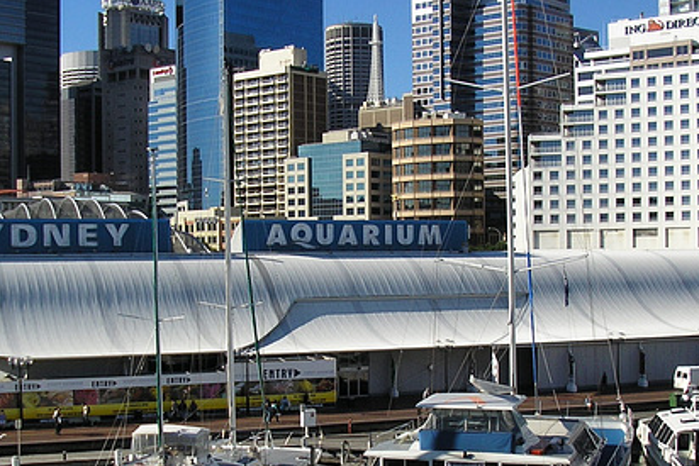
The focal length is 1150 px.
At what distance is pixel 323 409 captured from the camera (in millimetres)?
58803

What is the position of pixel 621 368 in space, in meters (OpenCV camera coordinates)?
(16.02, 8.00, 67.93)

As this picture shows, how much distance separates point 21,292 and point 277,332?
45.1 ft

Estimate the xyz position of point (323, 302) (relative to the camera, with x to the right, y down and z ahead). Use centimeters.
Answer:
(-150, 396, 6505)

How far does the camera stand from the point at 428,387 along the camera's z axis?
63.8 meters

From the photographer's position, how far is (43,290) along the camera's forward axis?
196ft

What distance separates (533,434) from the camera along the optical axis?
1642 inches

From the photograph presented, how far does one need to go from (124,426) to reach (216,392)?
534 cm

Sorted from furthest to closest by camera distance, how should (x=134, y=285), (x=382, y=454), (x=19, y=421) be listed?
(x=134, y=285) → (x=19, y=421) → (x=382, y=454)

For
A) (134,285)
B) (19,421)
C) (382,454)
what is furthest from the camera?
(134,285)

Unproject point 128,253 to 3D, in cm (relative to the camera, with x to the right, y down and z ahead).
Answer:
(-1301, 120, 6698)

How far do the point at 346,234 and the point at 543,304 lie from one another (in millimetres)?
13482

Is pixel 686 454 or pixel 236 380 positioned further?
pixel 236 380

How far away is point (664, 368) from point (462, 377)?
13.3 m

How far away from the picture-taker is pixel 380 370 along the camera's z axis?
63.7 metres

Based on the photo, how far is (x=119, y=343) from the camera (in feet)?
191

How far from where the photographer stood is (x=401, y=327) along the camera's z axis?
2544 inches

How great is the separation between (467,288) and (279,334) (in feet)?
41.4

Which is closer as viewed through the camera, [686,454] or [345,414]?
[686,454]

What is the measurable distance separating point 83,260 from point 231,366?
20.6 metres

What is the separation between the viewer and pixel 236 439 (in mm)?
48004

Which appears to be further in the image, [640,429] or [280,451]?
[640,429]

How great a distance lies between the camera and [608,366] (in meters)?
67.5
